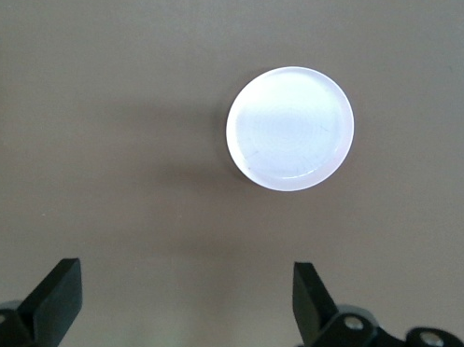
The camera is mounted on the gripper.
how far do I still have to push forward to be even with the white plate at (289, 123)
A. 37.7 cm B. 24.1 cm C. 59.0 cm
A

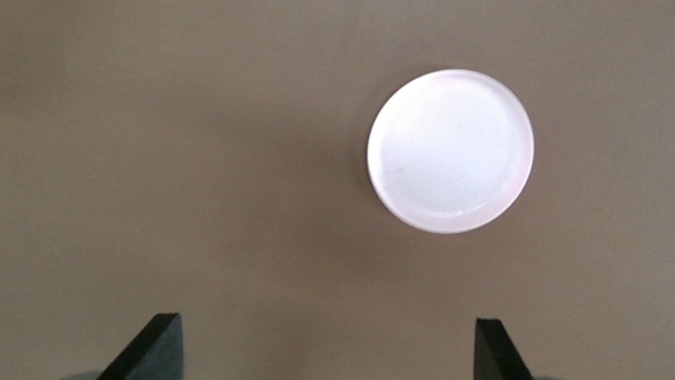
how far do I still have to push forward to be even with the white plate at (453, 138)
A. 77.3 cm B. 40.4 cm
B

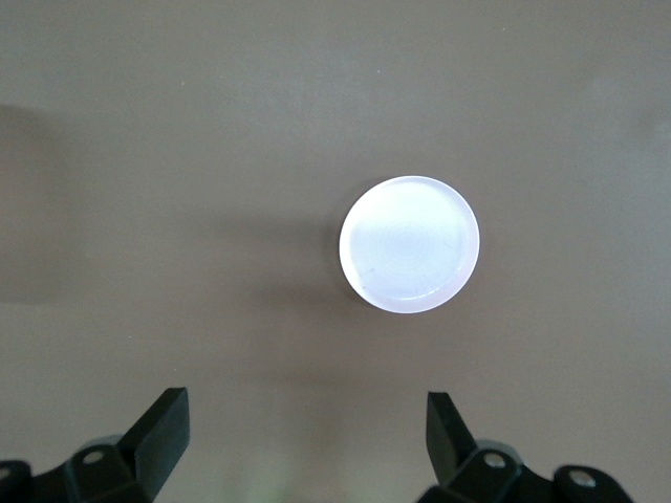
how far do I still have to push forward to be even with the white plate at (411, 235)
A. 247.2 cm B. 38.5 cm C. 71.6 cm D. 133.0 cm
B

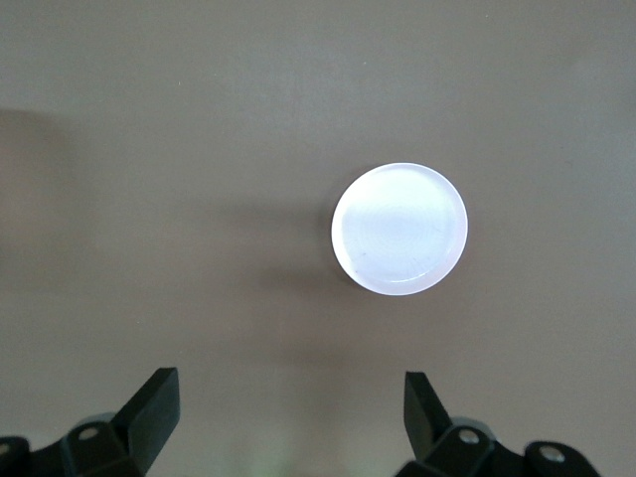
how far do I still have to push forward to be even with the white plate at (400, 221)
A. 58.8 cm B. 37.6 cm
B

